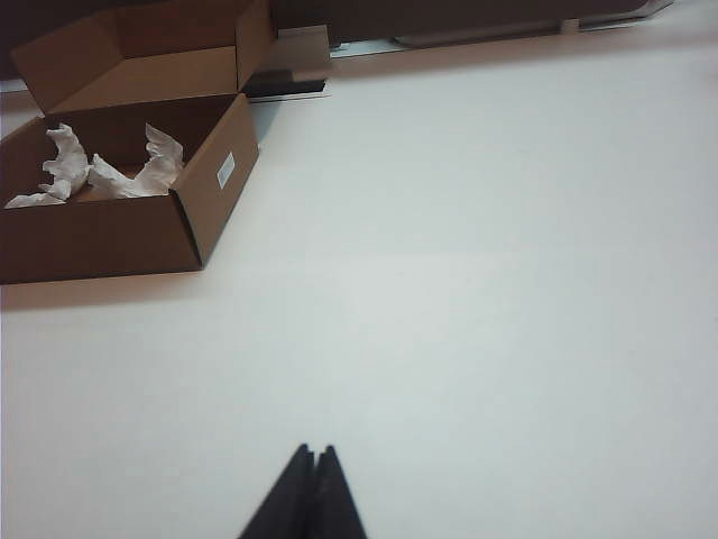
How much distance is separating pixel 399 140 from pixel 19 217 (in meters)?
0.31

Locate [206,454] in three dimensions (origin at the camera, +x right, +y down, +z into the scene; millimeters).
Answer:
(-73, 86, 236)

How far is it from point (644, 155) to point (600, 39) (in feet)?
1.02

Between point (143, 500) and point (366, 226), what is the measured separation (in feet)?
0.72

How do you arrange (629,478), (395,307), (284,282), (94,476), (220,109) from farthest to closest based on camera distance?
(220,109)
(284,282)
(395,307)
(94,476)
(629,478)

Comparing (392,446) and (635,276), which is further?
(635,276)

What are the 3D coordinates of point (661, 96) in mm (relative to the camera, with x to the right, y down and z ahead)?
(276, -160, 479)

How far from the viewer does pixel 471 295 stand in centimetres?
29.8

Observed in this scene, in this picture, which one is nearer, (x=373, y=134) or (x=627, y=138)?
(x=627, y=138)

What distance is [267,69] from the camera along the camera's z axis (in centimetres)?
66.9

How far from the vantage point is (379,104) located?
555 mm

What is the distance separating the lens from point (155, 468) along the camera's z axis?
9.19 inches

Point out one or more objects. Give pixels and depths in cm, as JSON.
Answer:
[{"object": "visible paper balls", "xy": [108, 173], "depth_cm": 40.5}]

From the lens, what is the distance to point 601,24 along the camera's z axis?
0.68 meters

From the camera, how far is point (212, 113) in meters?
0.47

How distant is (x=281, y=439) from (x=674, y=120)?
16.37 inches

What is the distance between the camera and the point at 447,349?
0.876 ft

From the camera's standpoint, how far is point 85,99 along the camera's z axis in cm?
49.8
